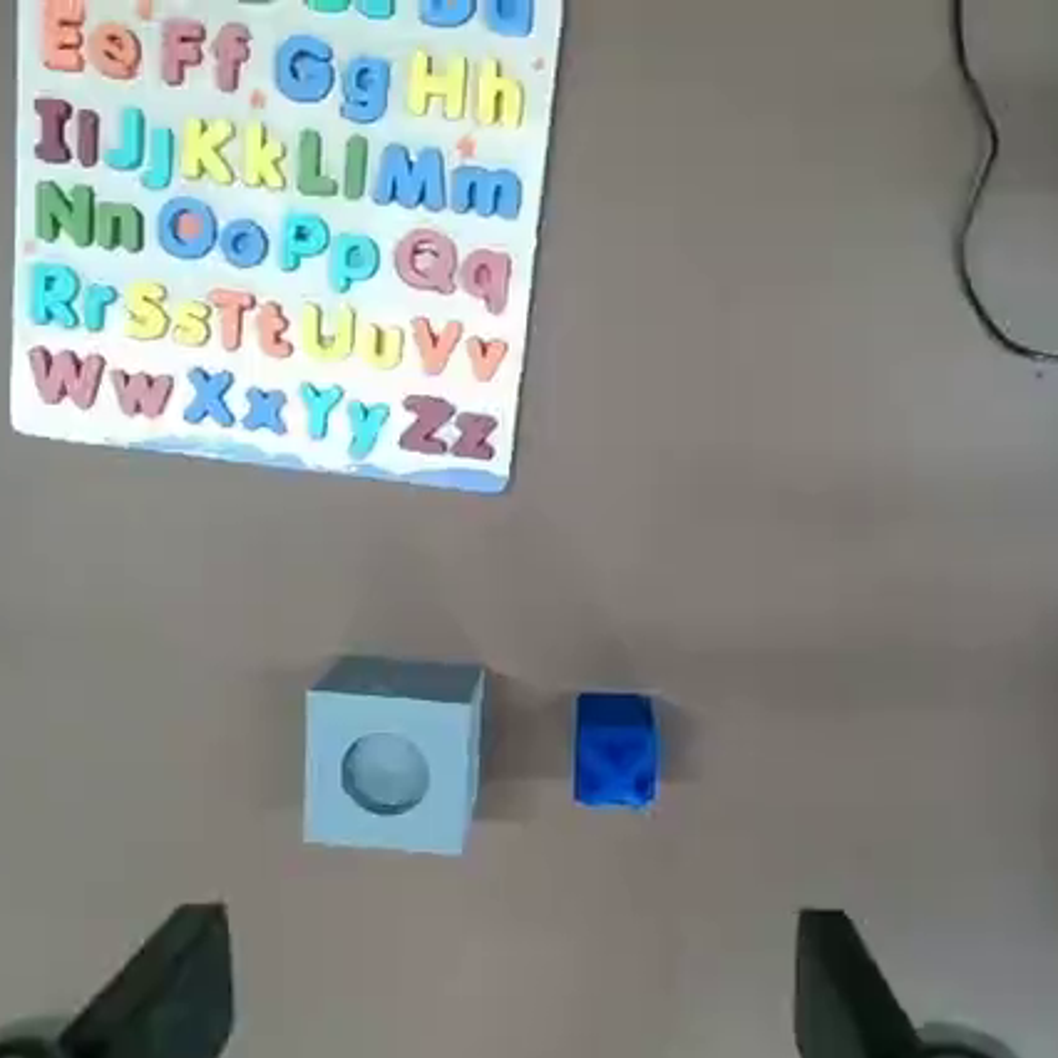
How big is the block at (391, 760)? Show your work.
Physical span ≈ 10.9 cm
Edges: (385, 848), (399, 662)
Apparent span = √((399 - 385)² + (848 - 662)²) = 187 px
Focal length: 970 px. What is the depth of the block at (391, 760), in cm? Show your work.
Distance = focal length × physical span / apparent span = 970 × 10.9 / 187 = 56.5 cm
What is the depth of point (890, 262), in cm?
55.1
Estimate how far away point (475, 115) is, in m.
0.536
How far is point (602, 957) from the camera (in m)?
0.643
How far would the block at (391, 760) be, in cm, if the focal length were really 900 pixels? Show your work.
Distance = focal length × physical span / apparent span = 900 × 10.9 / 187 = 52.5 cm
